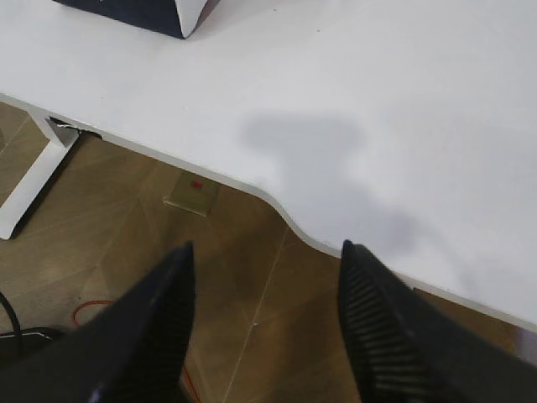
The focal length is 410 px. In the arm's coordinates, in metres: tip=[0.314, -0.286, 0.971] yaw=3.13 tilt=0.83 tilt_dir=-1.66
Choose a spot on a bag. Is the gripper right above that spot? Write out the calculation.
Bag: pixel (170, 17)
Spot straight below the gripper: (229, 351)
Error right in the image ≈ -0.064 m
Error up in the image ≈ 0.255 m
Image right, in the arm's axes = (cos(yaw), sin(yaw)) = (cos(3.13), sin(3.13)) = (-1.000, 0.012)
Image up, in the arm's axes = (-sin(yaw), cos(yaw)) = (-0.012, -1.000)
Move = error right × image right + error up × image up = -0.064 × (-1.000, 0.012) + 0.255 × (-0.012, -1.000) = (0.061, -0.256) m
New position = tip + move = (0.314, -0.286) + (0.061, -0.256) = (0.375, -0.542) m
Distance to move = √(0.061² + (-0.256)²) = 0.263 m
Lined up (within 0.02 m)? 0.263 ≥ 0.02, so no
